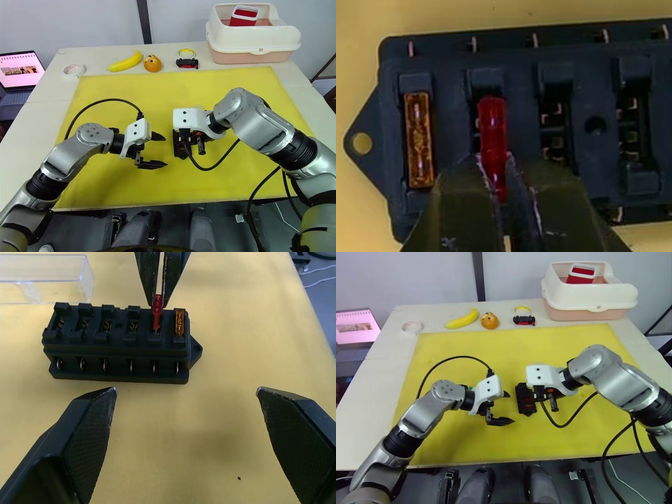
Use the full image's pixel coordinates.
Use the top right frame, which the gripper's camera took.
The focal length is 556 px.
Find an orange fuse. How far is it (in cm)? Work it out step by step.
Position in the image: (417, 137)
Opposite edges: (416, 93), (422, 188)
Span in the image = √((422 - 416)² + (188 - 93)²) = 95 px
Actual span ≈ 2.0 cm
Distance = focal length · actual span / span in the image = 556 · 2.0 / 95 = 11.7 cm
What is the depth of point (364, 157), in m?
0.14
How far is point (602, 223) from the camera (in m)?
0.07
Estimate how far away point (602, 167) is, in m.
0.12
